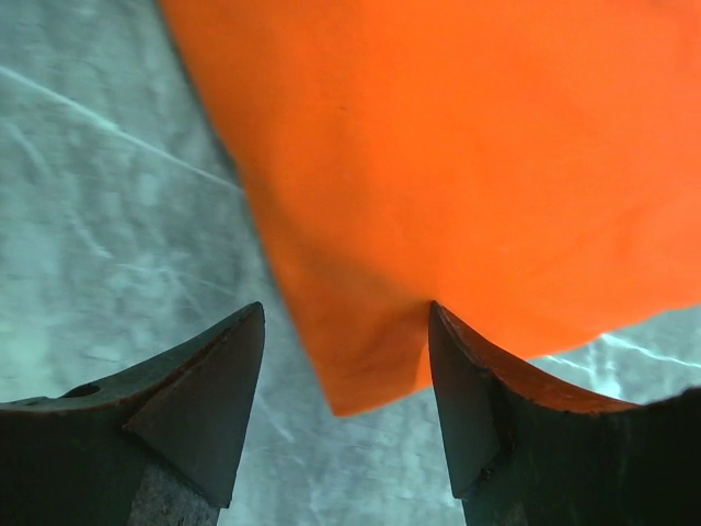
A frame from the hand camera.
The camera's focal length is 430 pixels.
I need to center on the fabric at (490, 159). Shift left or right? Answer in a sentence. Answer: Measured against the claw, the fabric at (490, 159) lies right.
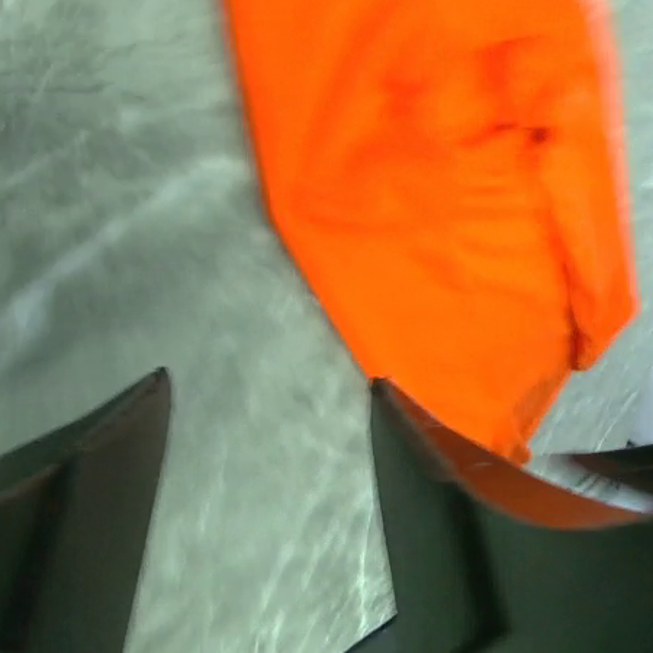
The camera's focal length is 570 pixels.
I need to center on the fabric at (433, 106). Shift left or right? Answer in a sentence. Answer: Measured against the claw, the fabric at (433, 106) lies right.
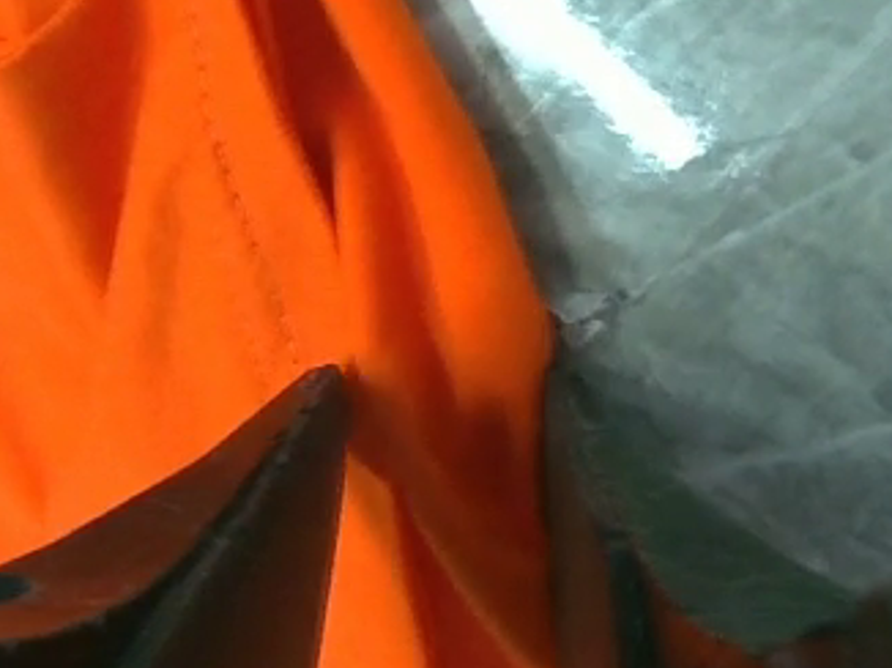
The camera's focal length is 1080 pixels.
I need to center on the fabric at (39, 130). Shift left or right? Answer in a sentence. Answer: Measured against the claw, the fabric at (39, 130) lies left.
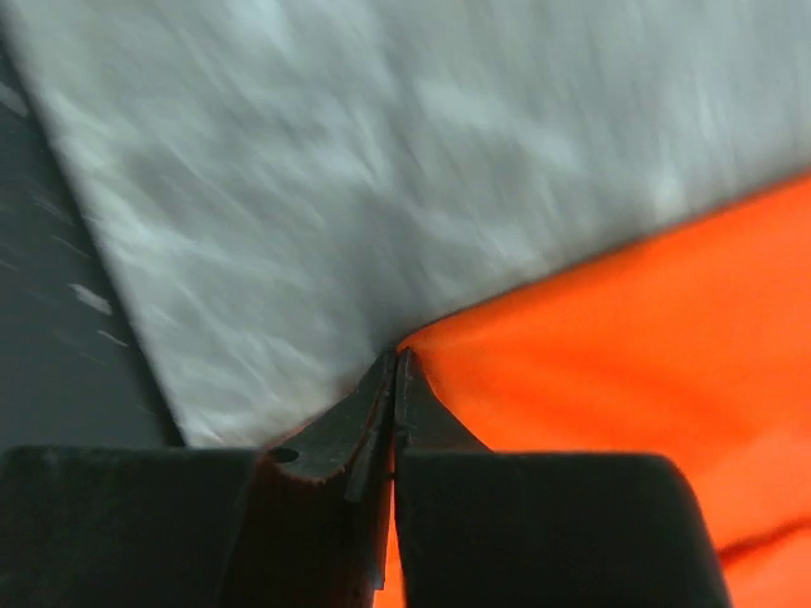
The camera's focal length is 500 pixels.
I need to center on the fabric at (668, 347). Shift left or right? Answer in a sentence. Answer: Measured against the claw, the fabric at (668, 347) lies right.
